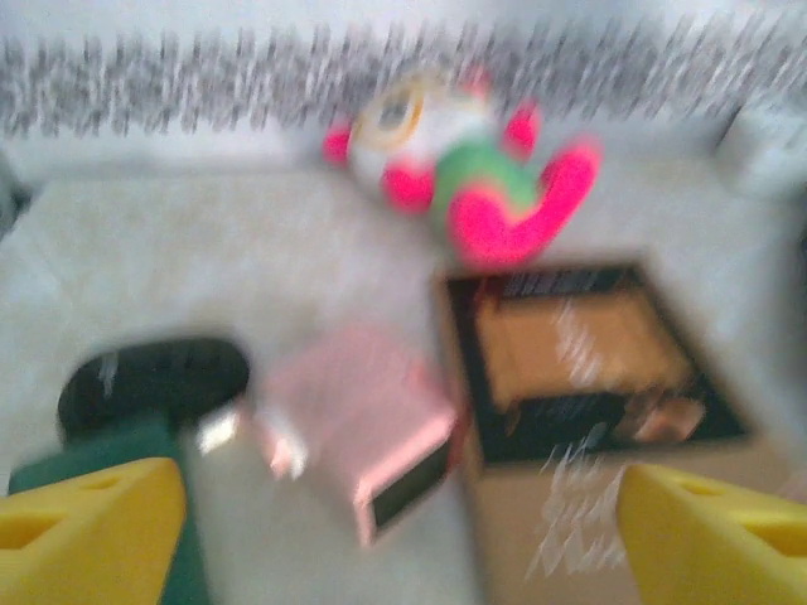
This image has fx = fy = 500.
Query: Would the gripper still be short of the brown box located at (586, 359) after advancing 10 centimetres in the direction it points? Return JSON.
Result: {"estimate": true}
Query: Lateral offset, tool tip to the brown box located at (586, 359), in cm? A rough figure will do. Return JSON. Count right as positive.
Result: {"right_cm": 10}
